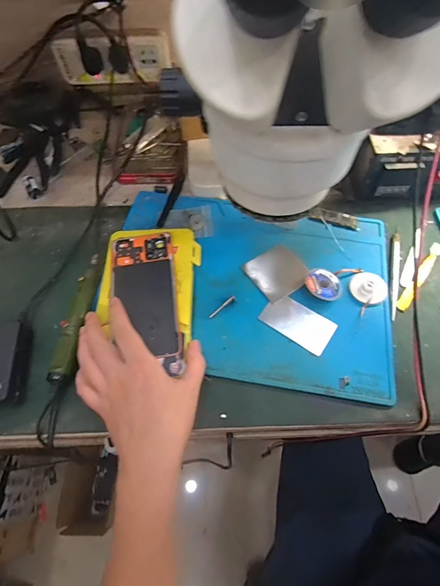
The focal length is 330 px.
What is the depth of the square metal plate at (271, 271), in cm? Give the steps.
Edges: (256, 286), (299, 258)
True size parallel to the image plane ≈ 6.5 cm
Apparent size = √((299 - 256)² + (286 - 258)²) = 51 px
Distance = focal length · true size / apparent size = 330 · 6.5 / 51 = 42.1 cm
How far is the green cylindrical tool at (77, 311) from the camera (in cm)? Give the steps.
Edges: (93, 256), (58, 382)
True size parallel to the image plane ≈ 15.0 cm
Apparent size = √((93 - 58)² + (382 - 256)²) = 131 px
Distance = focal length · true size / apparent size = 330 · 15.0 / 131 = 37.8 cm
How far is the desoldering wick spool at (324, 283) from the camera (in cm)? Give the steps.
Edges: (304, 285), (340, 285)
True size parallel to the image plane ≈ 4.3 cm
Apparent size = 340 - 304 = 36 px
Distance = focal length · true size / apparent size = 330 · 4.3 / 36 = 39.4 cm
